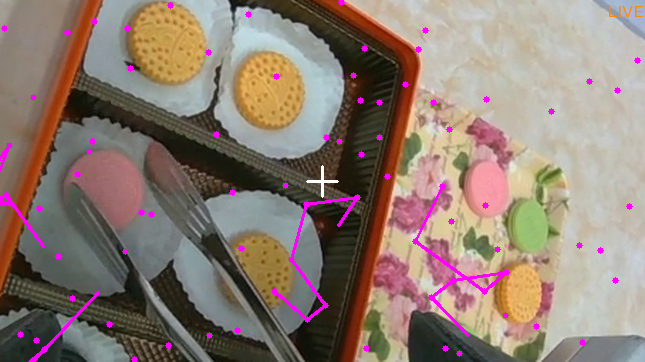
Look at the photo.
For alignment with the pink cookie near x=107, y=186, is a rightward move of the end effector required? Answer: No.
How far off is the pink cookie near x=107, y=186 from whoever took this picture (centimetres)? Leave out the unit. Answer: 33.9
